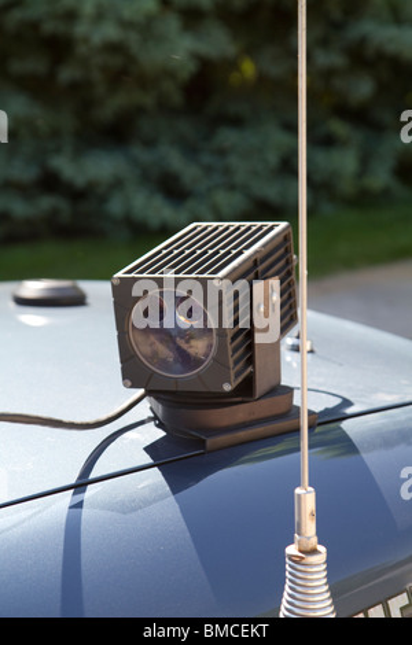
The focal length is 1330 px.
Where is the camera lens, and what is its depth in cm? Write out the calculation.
Position in the image: (172, 334)
Edge pixels: (140, 298), (203, 368)
Apparent span = sqrt((203 - 140)^2 + (368 - 298)^2) = 94 px
Actual span: about 6.3 cm
Depth = focal length * actual span / apparent span = 1330 * 6.3 / 94 = 89.1 cm
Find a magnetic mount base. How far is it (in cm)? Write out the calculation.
Position in the image: (230, 417)
Edge pixels: (157, 417), (316, 416)
Apparent span = sqrt((316 - 157)^2 + (417 - 416)^2) = 159 px
Actual span: about 10.9 cm
Depth = focal length * actual span / apparent span = 1330 * 10.9 / 159 = 91.2 cm
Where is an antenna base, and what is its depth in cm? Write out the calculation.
Position in the image: (306, 585)
Edge pixels: (305, 553), (308, 616)
Apparent span = sqrt((308 - 305)^2 + (616 - 553)^2) = 63 px
Actual span: about 3.6 cm
Depth = focal length * actual span / apparent span = 1330 * 3.6 / 63 = 76.0 cm
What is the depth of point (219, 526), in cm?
81.8
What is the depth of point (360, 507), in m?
0.863
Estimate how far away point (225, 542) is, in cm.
80.9
